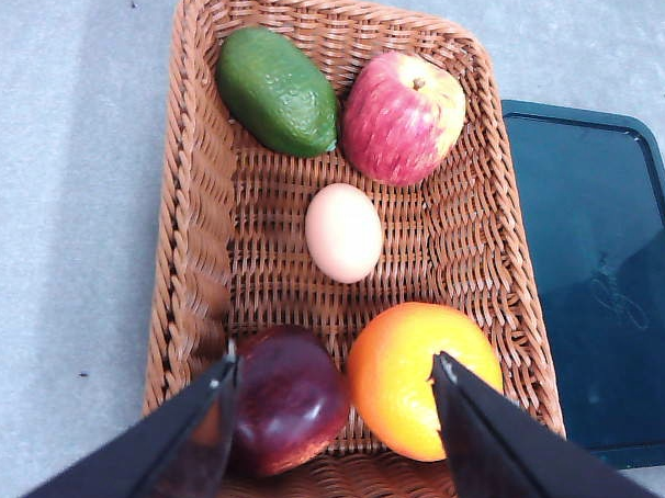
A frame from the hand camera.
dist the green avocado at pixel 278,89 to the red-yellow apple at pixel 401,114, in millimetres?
Straight line: 70 millimetres.

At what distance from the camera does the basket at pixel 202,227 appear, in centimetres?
Close to 25.6 centimetres.

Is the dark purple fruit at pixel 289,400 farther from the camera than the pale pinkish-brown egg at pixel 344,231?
no

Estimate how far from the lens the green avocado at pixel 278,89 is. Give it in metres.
Roughly 0.280 metres from the viewpoint.

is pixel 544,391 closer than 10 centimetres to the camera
no

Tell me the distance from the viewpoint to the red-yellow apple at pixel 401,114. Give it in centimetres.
27.4 centimetres, roughly.

